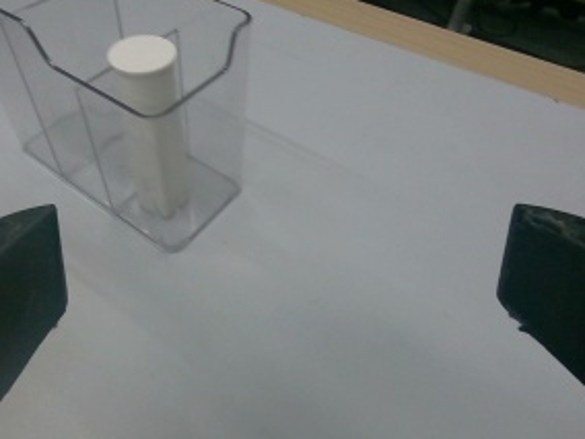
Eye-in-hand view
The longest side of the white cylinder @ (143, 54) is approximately 76 mm.
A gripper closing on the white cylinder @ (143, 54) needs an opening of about 21 mm.
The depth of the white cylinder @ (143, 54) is 172 mm.
